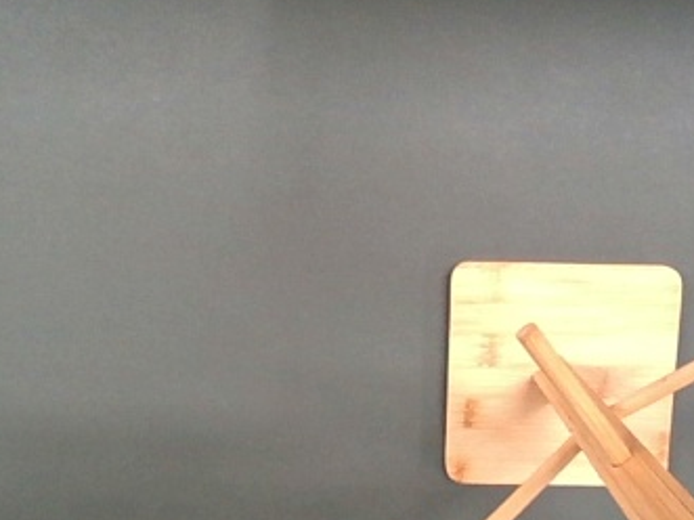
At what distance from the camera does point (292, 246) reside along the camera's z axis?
22.87 inches

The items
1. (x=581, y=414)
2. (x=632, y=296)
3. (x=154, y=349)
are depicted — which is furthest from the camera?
(x=154, y=349)

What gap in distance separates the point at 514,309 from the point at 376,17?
0.722 ft

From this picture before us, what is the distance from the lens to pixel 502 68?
56.3 centimetres

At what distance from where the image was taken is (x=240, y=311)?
586mm

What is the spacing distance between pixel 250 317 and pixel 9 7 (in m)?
0.267

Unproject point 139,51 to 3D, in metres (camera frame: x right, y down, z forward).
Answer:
(-0.141, -0.141, 0.580)

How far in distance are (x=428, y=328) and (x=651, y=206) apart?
17.7 cm

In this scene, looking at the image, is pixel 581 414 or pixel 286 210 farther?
pixel 286 210

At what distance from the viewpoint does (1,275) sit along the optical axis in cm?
59.7

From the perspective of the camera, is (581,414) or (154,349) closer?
(581,414)

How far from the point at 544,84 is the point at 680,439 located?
0.273 meters

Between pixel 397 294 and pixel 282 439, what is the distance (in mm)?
136

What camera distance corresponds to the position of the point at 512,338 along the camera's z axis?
0.564m

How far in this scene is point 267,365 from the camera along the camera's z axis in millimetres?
588

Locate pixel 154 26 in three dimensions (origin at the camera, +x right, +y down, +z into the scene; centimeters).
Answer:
(-13.1, -15.8, 57.8)

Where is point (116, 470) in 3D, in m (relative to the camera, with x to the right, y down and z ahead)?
(-0.171, 0.157, 0.601)

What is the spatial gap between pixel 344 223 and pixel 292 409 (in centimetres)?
14.1

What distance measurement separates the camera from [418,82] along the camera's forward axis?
0.568 meters

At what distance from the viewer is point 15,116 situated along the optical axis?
0.589m

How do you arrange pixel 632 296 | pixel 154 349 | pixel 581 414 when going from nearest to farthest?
pixel 581 414 → pixel 632 296 → pixel 154 349

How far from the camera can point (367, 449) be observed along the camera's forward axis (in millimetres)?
587

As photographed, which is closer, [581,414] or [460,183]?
[581,414]
